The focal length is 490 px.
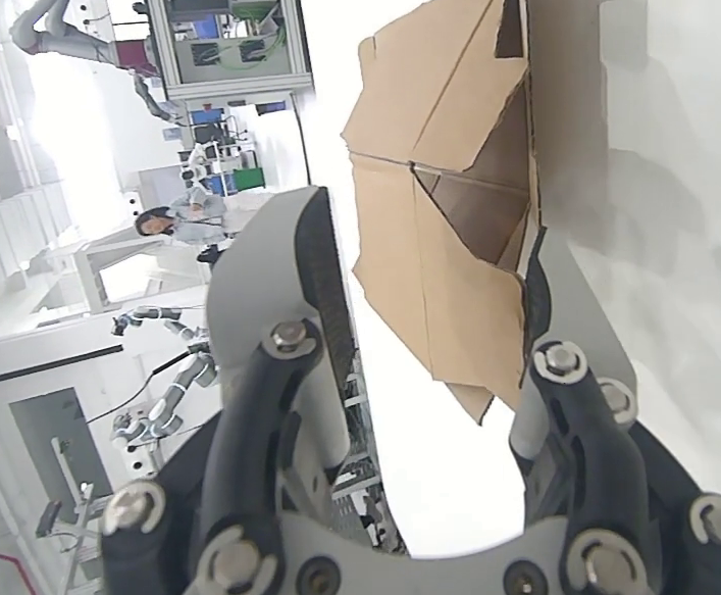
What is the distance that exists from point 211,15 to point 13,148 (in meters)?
5.512

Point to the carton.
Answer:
(440,144)

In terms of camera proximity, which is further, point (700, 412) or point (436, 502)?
point (436, 502)

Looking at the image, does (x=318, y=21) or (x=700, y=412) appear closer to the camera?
(x=700, y=412)

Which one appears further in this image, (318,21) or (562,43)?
(318,21)

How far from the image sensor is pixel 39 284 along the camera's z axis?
7.703m

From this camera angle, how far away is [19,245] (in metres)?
7.190

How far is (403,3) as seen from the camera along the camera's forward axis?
9.80 inches

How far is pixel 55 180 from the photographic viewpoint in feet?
24.492

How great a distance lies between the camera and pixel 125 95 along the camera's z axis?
23.856ft

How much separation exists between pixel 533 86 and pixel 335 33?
269 millimetres

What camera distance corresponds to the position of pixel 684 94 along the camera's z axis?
0.106m

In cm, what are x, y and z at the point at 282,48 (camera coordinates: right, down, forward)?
(-48.3, -151.4, 288.8)

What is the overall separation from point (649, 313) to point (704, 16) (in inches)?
3.26

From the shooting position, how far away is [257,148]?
7.287 m

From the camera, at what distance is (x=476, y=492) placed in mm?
335

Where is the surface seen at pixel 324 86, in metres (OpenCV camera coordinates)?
(-0.034, -0.195, 0.439)

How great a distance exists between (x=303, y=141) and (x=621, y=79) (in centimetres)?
417.8
